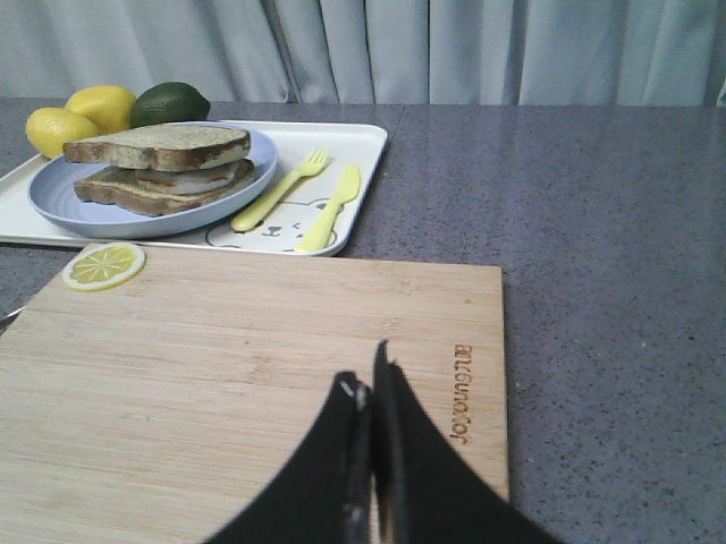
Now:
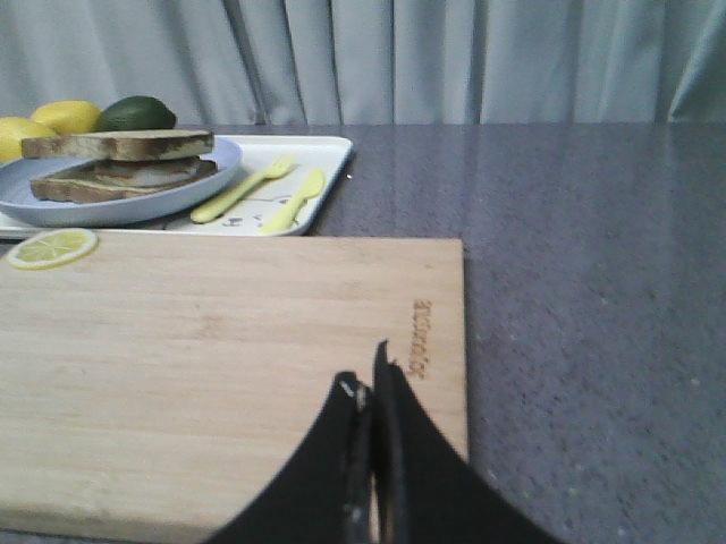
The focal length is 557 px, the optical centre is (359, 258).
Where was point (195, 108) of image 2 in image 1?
[226, 83]
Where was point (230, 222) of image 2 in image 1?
[270, 232]
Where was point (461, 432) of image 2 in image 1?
hidden
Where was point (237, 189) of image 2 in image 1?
[275, 191]
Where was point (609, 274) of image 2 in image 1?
[649, 309]
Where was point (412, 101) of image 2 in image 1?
[448, 80]
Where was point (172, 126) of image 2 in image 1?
[207, 114]
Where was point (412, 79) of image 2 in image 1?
[449, 58]
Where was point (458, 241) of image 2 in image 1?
[497, 269]
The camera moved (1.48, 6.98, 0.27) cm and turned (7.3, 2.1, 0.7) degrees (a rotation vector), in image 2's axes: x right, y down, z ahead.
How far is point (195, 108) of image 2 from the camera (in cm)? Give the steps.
Match in image 1: (226, 83)
Lens distortion: small
Without the rotation = (226, 83) rotated by (-7.3, -2.1, -0.7) degrees = (207, 159)
Disparity in y = 159 - 108 = 51 px
Pixels from centre = 159 - 258 = -99 px
Depth = (focal length · move down - pixels from centre · move ahead) / disparity = (557 · 6.98 - (-99) · 0.27) / 51 = (3887.86 - (-26.73)) / 51 = 3914.59 / 51 = 76.8 cm
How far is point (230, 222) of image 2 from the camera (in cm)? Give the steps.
Match in image 1: (270, 232)
Lens distortion: small
Without the rotation = (270, 232) rotated by (-7.3, -2.1, -0.7) degrees = (249, 304)
Disparity in y = 304 - 222 = 82 px
Pixels from centre = 304 - 258 = 46 px
Depth = (focal length · move down - pixels from centre · move ahead) / disparity = (557 · 6.98 - 46 · 0.27) / 82 = (3887.86 - 12.42) / 82 = 3875.44 / 82 = 47.3 cm
